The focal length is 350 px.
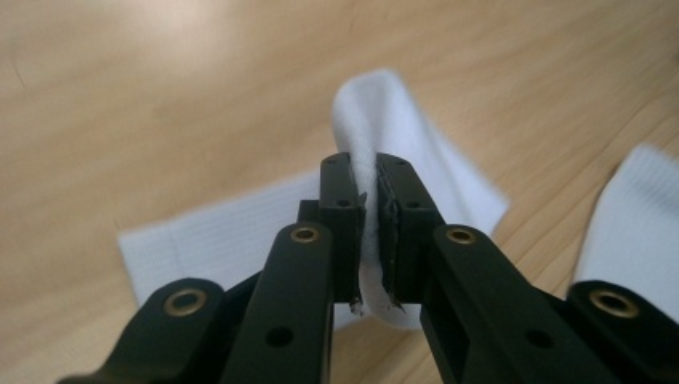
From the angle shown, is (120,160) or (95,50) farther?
(95,50)

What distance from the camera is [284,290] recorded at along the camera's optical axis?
6.1 centimetres

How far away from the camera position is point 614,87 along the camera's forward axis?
0.768 feet

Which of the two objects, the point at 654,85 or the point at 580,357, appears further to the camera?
the point at 654,85

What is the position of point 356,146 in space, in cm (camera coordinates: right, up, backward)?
(0.6, 1.6, -12.0)

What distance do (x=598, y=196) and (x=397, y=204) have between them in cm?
17.0

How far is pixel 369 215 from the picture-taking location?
0.103 metres

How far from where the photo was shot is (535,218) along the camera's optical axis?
7.22 inches

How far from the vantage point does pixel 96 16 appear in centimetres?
20.4

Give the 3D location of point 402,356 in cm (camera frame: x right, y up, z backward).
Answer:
(2.7, -7.0, -14.7)

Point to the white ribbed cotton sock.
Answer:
(385,120)

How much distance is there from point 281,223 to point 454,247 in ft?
0.336

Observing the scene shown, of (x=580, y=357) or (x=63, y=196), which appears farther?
(x=63, y=196)

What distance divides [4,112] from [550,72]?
1.038 ft

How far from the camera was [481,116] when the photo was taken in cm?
20.8

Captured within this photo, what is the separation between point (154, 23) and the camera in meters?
0.208

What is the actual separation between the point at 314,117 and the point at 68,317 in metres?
0.143

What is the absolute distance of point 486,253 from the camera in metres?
0.071
